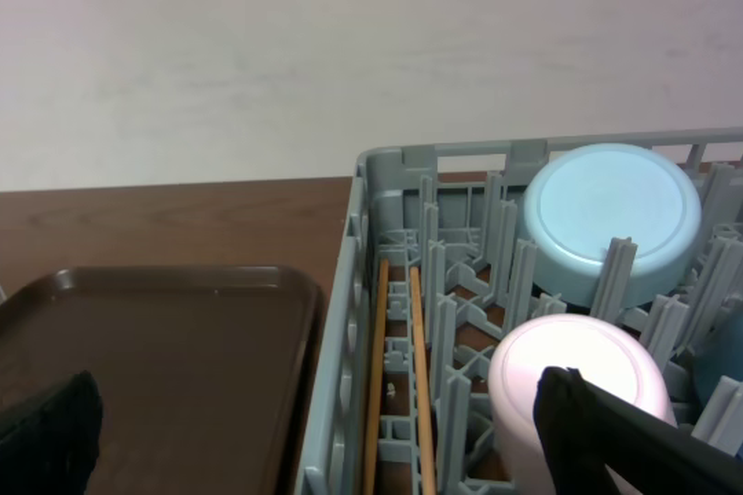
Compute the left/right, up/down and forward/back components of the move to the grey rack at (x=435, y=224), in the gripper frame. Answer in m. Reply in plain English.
In the end effector's own frame, reaching the grey rack at (x=435, y=224) takes a move of 0.109 m to the right, 0.072 m down and 0.287 m forward.
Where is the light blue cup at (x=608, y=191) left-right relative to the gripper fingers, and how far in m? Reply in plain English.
Something like 0.198 m to the right.
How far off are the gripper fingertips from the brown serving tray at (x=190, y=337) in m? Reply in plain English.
The fingertips are 0.294 m from the brown serving tray.
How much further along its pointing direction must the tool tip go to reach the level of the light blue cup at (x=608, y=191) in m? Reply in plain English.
0.211 m more.
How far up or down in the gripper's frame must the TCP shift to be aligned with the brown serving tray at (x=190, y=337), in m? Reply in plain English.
The up/down offset of the brown serving tray at (x=190, y=337) from the tool axis, in gripper coordinates, is 0.152 m down.
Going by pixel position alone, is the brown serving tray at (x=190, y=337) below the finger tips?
No.
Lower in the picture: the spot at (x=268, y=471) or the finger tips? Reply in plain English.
In the picture, the spot at (x=268, y=471) appears lower than the finger tips.
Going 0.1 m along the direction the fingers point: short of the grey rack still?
Yes.
